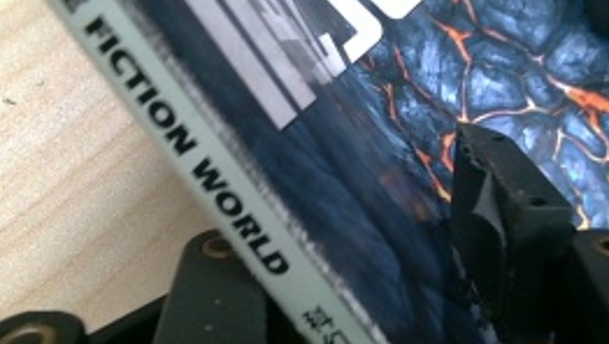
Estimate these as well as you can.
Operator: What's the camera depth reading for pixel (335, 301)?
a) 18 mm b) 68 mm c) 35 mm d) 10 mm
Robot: b
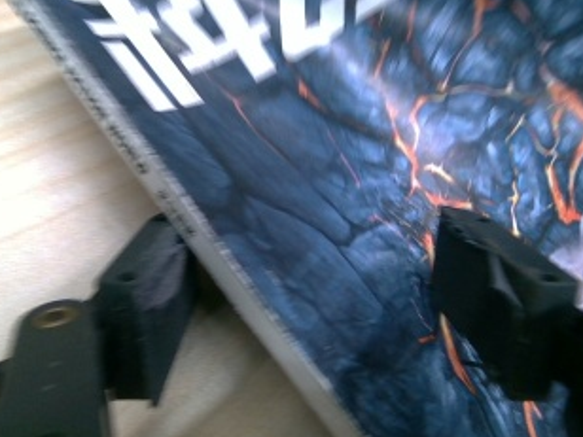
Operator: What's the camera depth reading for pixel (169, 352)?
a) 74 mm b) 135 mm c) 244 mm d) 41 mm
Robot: a
